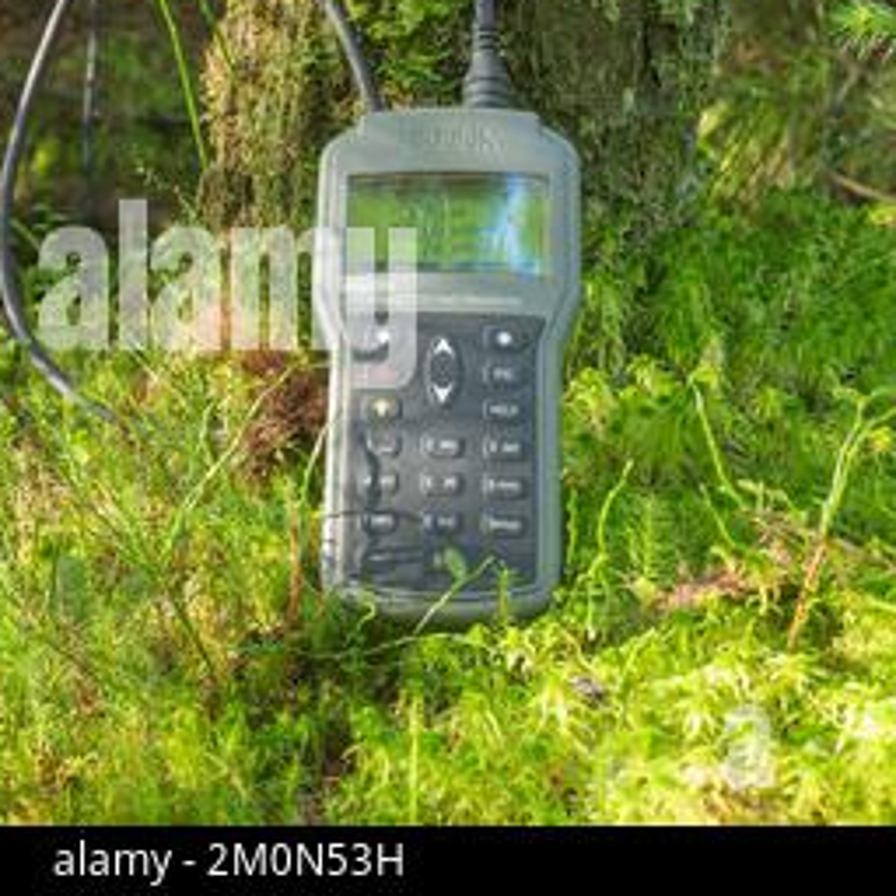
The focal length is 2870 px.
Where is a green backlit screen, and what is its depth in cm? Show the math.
Location: (453, 222)
Endpoints: (348, 215), (547, 229)
Size in pixels = sqrt((547 - 348)^2 + (229 - 215)^2) = 199 px
True size ≈ 7.2 cm
Distance = focal length * true size / size in pixels = 2870 * 7.2 / 199 = 103.8 cm
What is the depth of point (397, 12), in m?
1.115
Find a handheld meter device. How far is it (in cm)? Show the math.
Location: (446, 358)
Endpoints: (442, 621), (453, 110)
Size in pixels = sqrt((453 - 442)^2 + (621 - 110)^2) = 511 px
True size ≈ 18.4 cm
Distance = focal length * true size / size in pixels = 2870 * 18.4 / 511 = 103.3 cm
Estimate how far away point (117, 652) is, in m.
0.979
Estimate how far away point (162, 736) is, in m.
0.950
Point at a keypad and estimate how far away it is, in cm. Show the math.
Location: (449, 456)
Endpoints: (428, 589), (474, 320)
Size in pixels = sqrt((474 - 428)^2 + (589 - 320)^2) = 273 px
True size ≈ 9.7 cm
Distance = focal length * true size / size in pixels = 2870 * 9.7 / 273 = 102.0 cm
